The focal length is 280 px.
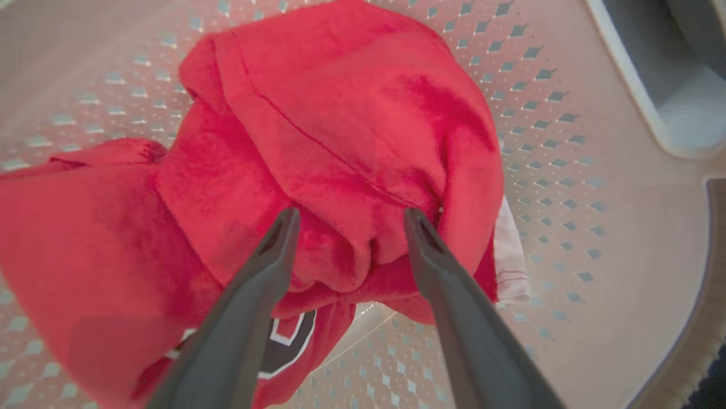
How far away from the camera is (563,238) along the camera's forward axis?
0.157 metres

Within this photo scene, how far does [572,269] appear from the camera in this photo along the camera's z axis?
146 millimetres

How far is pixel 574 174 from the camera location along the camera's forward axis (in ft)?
0.487

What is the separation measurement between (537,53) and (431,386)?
0.181 meters

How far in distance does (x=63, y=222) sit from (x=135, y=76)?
67 mm

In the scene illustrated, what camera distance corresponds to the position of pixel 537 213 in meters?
0.174

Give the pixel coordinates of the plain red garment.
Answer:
(341, 113)

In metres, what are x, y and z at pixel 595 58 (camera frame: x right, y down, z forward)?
(0.097, -0.057, 0.112)

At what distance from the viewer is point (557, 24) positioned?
0.115 meters

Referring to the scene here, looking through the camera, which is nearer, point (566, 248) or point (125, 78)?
point (125, 78)

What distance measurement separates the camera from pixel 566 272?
148 millimetres

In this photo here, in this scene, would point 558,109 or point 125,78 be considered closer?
point 125,78

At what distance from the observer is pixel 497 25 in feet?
0.441

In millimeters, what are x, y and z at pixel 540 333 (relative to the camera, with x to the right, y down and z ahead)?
(90, 70, 138)

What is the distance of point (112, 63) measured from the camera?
0.104 m

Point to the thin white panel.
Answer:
(510, 255)

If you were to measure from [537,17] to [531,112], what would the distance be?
49 millimetres

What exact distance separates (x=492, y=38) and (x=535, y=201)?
101mm
